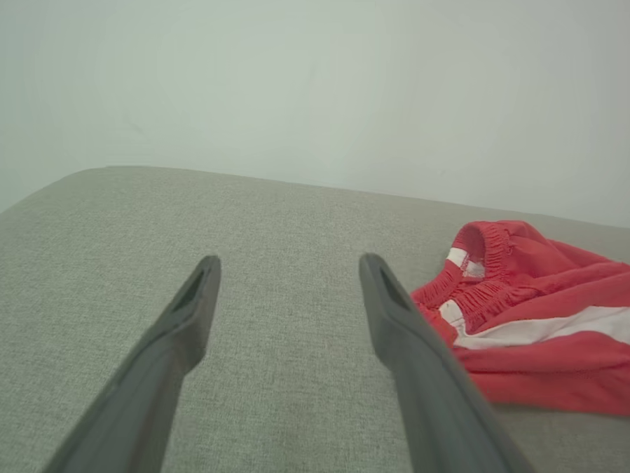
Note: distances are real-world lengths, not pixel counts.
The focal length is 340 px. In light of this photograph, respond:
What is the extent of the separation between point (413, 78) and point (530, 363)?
0.53 meters

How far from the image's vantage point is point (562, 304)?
0.807 feet

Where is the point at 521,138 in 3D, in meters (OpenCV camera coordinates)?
(0.379, -0.179, 0.658)

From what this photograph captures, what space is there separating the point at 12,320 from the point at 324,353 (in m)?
0.22

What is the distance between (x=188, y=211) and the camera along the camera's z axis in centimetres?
36.7

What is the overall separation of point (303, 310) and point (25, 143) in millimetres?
715

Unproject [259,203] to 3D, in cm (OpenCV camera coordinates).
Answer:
(-6.5, -3.9, 40.4)

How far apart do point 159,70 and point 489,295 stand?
0.62m

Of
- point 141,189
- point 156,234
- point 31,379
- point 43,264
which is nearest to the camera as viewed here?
point 31,379

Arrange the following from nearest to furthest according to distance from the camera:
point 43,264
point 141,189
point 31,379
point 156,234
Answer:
point 31,379, point 43,264, point 156,234, point 141,189

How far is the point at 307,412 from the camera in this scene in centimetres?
19.5

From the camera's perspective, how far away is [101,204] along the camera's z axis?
0.36m

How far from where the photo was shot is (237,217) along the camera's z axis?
1.194 ft

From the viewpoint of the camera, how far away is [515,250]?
0.999 ft

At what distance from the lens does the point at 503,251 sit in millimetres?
303

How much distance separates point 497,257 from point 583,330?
84mm

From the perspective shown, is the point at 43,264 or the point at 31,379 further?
the point at 43,264

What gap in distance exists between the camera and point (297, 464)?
173mm

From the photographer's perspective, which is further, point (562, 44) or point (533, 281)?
point (562, 44)

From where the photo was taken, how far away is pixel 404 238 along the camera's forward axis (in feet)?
1.22

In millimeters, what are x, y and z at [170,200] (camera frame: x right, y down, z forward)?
(-167, -42, 386)

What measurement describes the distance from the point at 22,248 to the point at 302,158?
48.4 cm

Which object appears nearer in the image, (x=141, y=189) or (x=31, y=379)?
(x=31, y=379)
